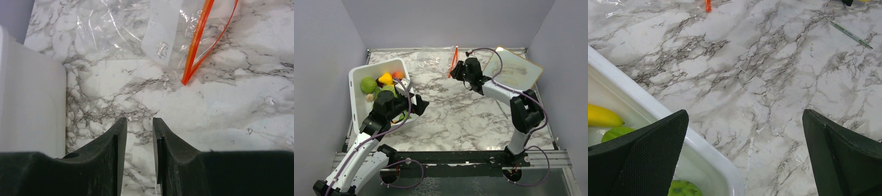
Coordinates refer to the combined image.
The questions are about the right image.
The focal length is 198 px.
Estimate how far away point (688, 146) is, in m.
0.212
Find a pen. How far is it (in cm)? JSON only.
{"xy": [851, 34], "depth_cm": 53.8}
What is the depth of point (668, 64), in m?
0.395
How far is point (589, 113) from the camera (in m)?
0.296
